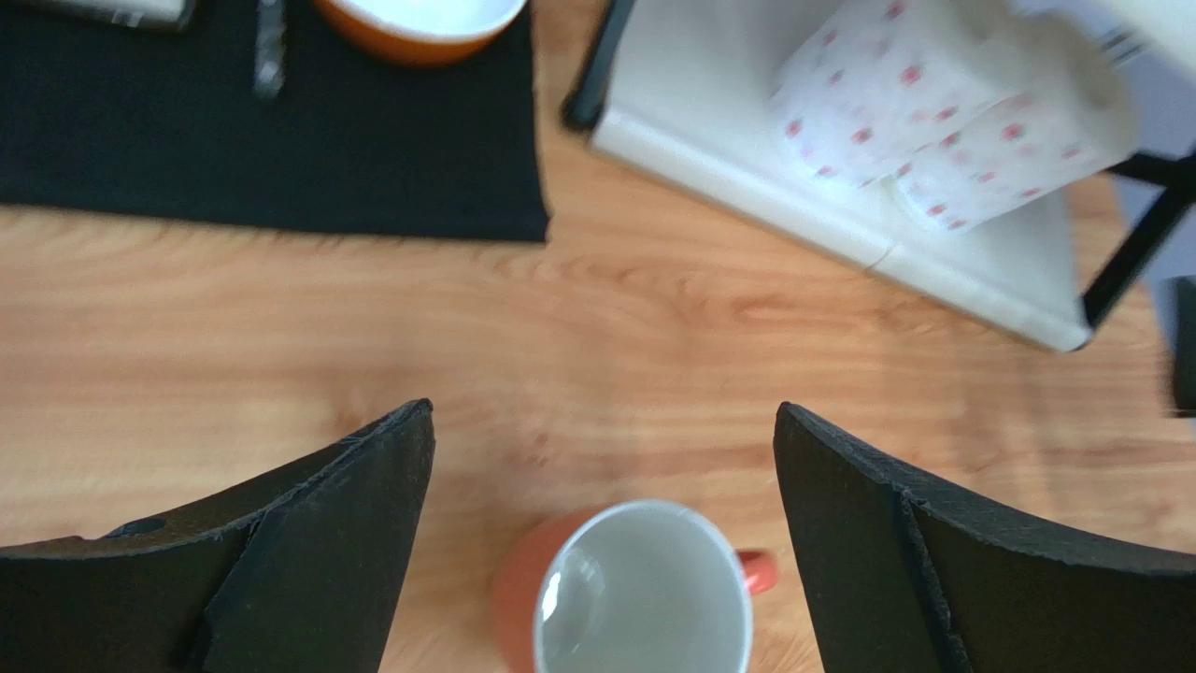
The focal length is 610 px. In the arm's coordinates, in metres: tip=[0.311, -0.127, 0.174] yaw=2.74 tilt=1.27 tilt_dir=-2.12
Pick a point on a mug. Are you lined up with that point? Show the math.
Mug: pixel (624, 582)
Where the gripper would land if it went straight down: (462, 491)
Error right in the picture ≈ 0.074 m
Error up in the picture ≈ -0.040 m
Picture right, in the arm's axes = (cos(yaw), sin(yaw)) = (cos(2.74), sin(2.74)) = (-0.920, 0.391)
Picture up, in the arm's axes = (-sin(yaw), cos(yaw)) = (-0.391, -0.920)
Move = error right × picture right + error up × picture up = 0.074 × (-0.920, 0.391) + (-0.040) × (-0.391, -0.920) = (-0.052, 0.066) m
Target = tip + move = (0.311, -0.127) + (-0.052, 0.066) = (0.259, -0.061) m
Length of the move = √((-0.052)² + 0.066²) = 0.084 m
Lined up (within 0.02 m)? 0.084 ≥ 0.02, so no
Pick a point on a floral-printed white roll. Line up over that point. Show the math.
Floral-printed white roll: pixel (1057, 134)
Where the gripper would land if it went straight down: (462, 491)
Error right in the picture ≈ 0.299 m
Error up in the picture ≈ 0.207 m
Picture right, in the arm's axes = (cos(yaw), sin(yaw)) = (cos(2.74), sin(2.74)) = (-0.920, 0.391)
Picture up, in the arm's axes = (-sin(yaw), cos(yaw)) = (-0.391, -0.920)
Move = error right × picture right + error up × picture up = 0.299 × (-0.920, 0.391) + 0.207 × (-0.391, -0.920) = (-0.356, -0.074) m
Target = tip + move = (0.311, -0.127) + (-0.356, -0.074) = (-0.045, -0.201) m
Length of the move = √((-0.356)² + (-0.074)²) = 0.364 m
Lined up already (within 0.02 m)? 0.364 ≥ 0.02, so no
